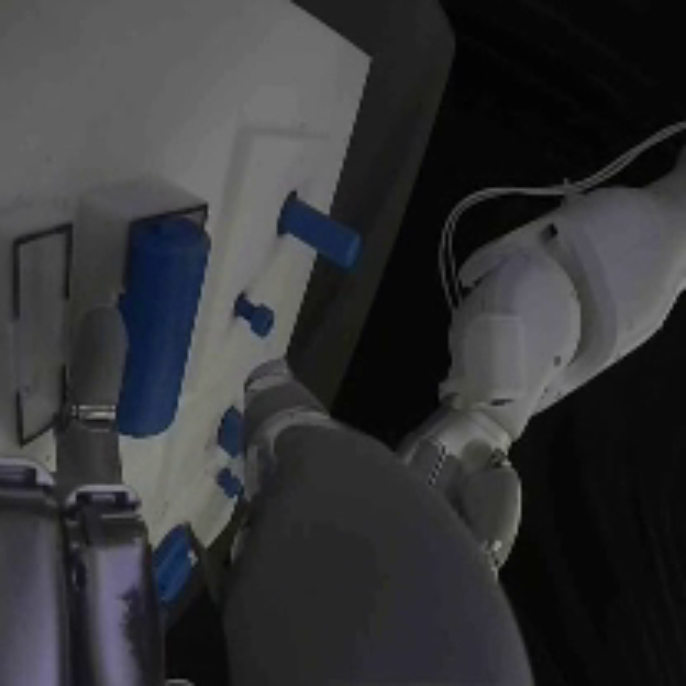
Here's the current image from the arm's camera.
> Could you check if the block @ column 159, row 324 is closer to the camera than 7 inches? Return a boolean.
True
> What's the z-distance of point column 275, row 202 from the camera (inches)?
Approx. 8.8 inches
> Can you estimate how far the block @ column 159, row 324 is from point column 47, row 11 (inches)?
Approx. 3.0 inches
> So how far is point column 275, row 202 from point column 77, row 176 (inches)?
Approx. 5.0 inches
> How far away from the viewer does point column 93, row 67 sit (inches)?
Approx. 3.9 inches
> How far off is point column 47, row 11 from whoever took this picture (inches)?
Approx. 3.1 inches
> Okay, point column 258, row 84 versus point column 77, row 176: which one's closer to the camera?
Point column 77, row 176
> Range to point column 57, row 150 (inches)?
Approx. 3.8 inches
